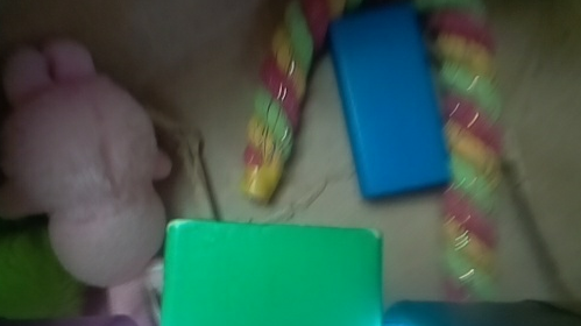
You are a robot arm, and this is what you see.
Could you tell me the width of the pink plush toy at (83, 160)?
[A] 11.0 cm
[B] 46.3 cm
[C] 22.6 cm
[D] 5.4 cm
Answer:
D
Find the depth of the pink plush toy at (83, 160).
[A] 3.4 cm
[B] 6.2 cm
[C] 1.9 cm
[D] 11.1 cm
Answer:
D
